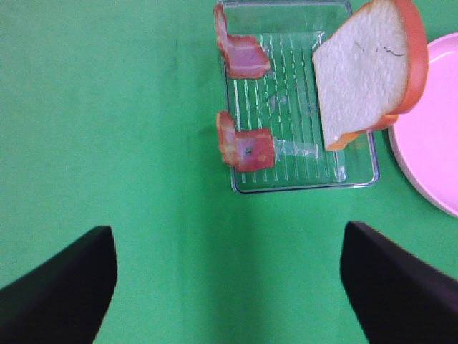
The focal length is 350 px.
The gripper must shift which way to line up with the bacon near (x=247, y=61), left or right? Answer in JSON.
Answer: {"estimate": "right"}
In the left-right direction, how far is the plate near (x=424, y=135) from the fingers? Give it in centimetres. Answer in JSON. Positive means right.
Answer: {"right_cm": 20.9}
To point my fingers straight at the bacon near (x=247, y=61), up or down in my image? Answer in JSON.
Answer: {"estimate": "up"}
